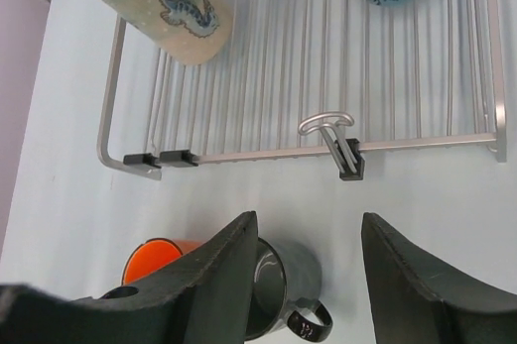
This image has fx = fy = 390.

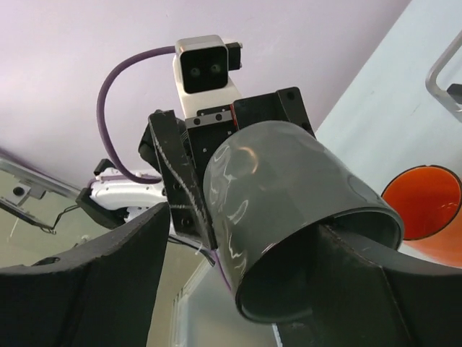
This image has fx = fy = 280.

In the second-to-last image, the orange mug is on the left.
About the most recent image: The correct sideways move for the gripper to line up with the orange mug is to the right.
